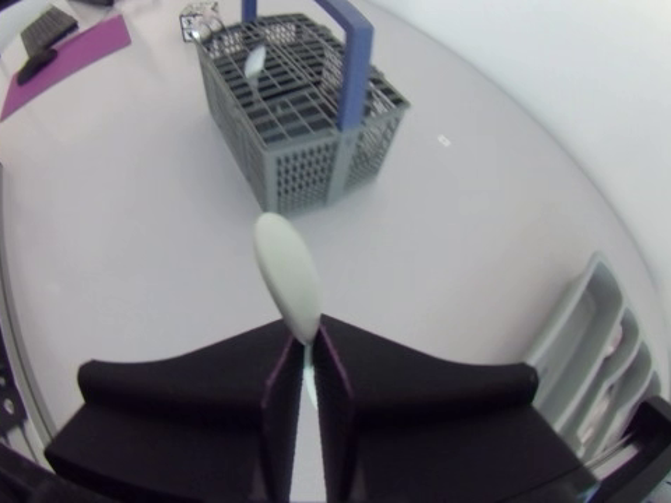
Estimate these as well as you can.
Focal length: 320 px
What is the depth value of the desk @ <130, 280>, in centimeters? 28.1
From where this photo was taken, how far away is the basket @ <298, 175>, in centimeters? 27.0
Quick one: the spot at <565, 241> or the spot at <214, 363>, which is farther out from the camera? spot at <565, 241>
